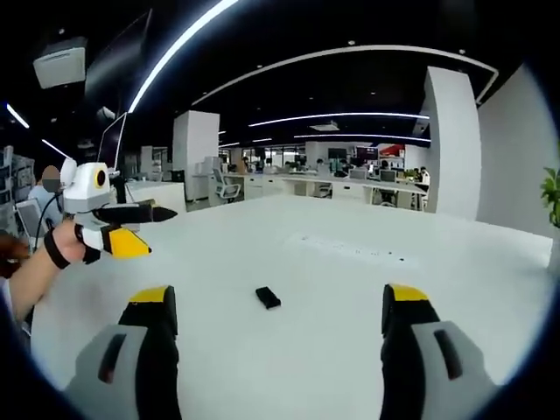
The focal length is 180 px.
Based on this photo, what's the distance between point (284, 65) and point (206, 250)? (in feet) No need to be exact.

about 11 feet

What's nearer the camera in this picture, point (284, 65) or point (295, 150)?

point (284, 65)

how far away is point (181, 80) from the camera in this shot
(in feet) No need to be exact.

about 8 feet

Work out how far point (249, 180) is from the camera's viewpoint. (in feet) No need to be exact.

about 10 feet

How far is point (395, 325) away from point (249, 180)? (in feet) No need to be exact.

about 10 feet

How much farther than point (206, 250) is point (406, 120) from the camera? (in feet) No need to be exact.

about 11 feet

